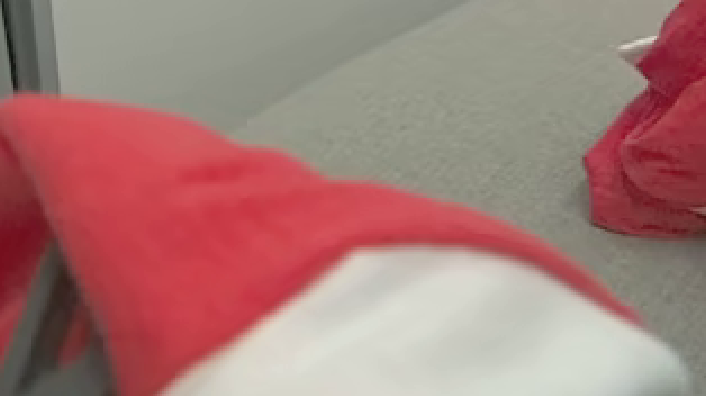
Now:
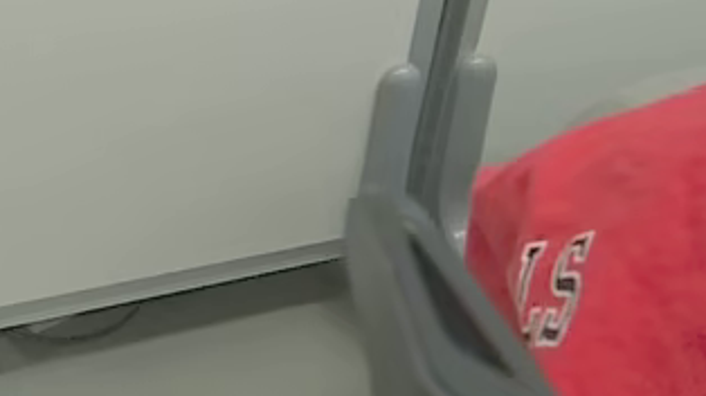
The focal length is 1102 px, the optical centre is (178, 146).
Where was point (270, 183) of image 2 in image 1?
out of view
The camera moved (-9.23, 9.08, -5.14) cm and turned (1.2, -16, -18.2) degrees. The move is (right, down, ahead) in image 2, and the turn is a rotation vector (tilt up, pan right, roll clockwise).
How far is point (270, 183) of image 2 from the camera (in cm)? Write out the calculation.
Same point in image 1: out of view, so can't triangulate
Depth by eye: about 88.7 cm
